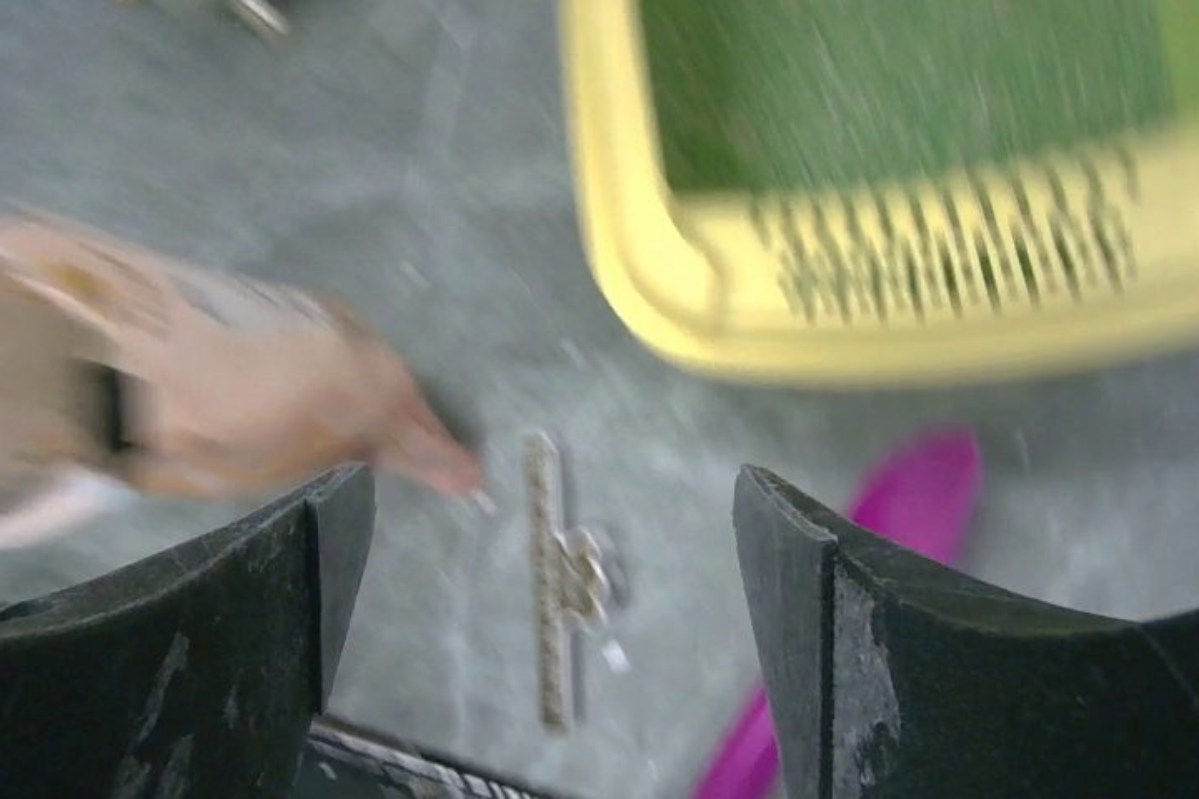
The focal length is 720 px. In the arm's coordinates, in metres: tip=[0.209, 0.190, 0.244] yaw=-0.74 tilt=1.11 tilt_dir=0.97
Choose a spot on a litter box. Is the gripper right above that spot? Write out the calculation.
Litter box: at (1026, 195)
Where the gripper would land: (691, 529)
Gap right in the picture ≈ 0.143 m
Gap up in the picture ≈ 0.121 m
Picture right, in the arm's axes = (cos(yaw), sin(yaw)) = (cos(-0.74), sin(-0.74)) = (0.738, -0.674)
Picture up, in the arm's axes = (-sin(yaw), cos(yaw)) = (0.674, 0.738)
Move = gap right × picture right + gap up × picture up = 0.143 × (0.738, -0.674) + 0.121 × (0.674, 0.738) = (0.187, -0.007) m
New position = tip + move = (0.209, 0.190) + (0.187, -0.007) = (0.396, 0.183) m
Length of the move = √(0.187² + (-0.007)²) = 0.187 m
Lined up (within 0.02 m)? 0.187 ≥ 0.02, so no
